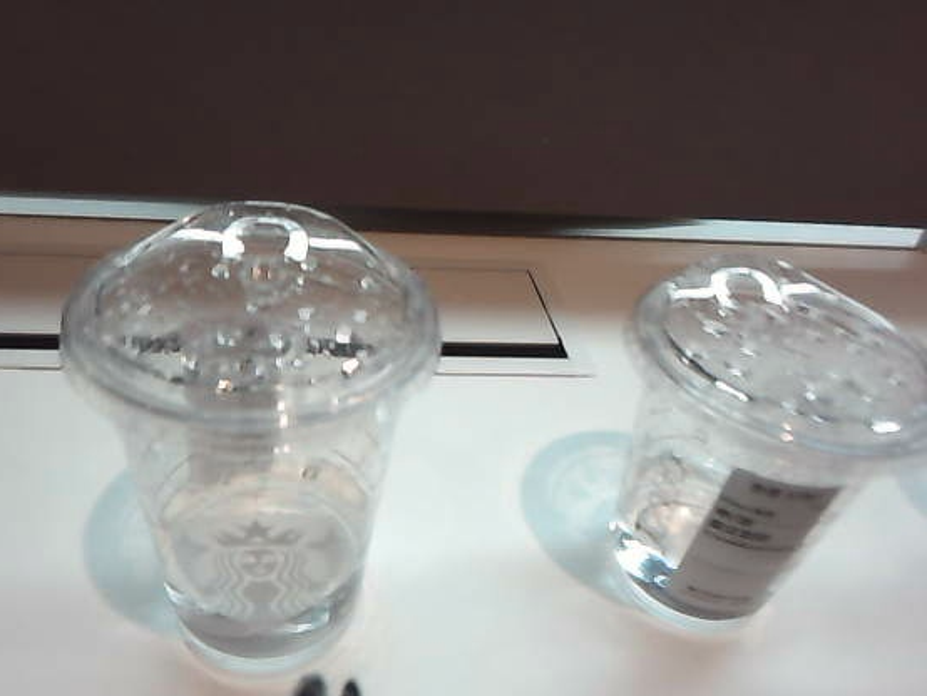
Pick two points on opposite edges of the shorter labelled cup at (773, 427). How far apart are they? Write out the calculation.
Physical span ≈ 12.5 cm
Edge pixels: (749, 617), (795, 268)
Span in the image = √((795 - 749)² + (617 - 268)²) = 352 px
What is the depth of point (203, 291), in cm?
20.2
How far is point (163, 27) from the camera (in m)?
0.405
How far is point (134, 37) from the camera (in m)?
0.407
